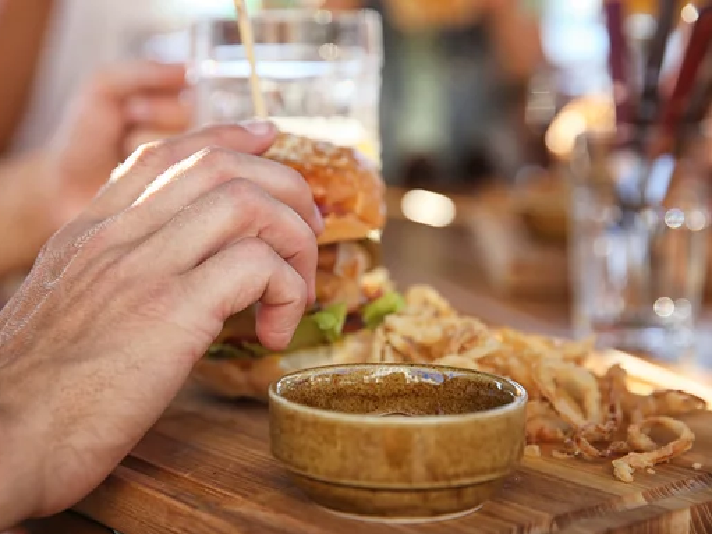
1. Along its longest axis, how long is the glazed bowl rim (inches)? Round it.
3
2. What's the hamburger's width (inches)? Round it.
4
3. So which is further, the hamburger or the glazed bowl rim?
hamburger
